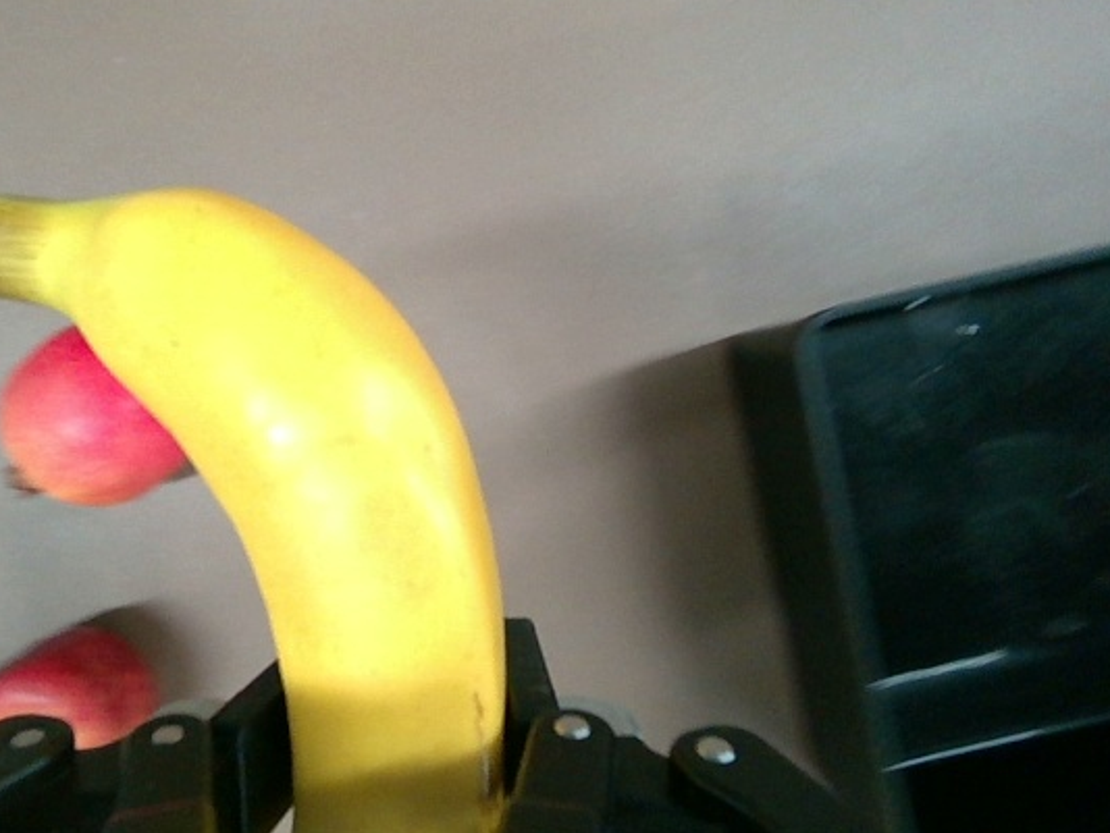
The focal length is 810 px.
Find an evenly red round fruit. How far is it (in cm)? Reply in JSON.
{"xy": [82, 443], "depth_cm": 30.1}
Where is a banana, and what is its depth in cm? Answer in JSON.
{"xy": [304, 401], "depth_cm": 10.8}
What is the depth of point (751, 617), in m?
0.382
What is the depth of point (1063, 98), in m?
0.370
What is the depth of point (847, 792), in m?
0.343
